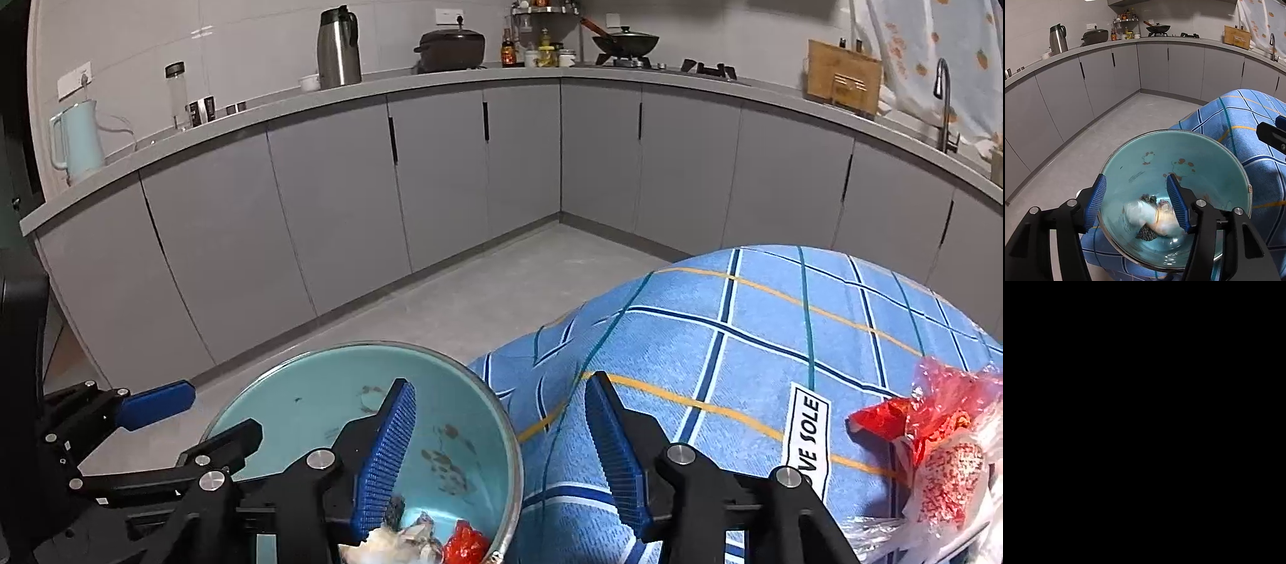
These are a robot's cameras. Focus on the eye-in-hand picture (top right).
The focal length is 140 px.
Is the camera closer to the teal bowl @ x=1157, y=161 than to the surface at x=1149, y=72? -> Yep.
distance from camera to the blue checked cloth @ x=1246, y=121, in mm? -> 230
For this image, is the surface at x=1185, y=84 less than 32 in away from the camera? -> Nope.
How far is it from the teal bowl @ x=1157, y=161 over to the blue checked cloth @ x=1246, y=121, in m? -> 0.214
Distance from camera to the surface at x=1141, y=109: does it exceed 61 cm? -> Yep.
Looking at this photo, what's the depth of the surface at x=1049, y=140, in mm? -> 887
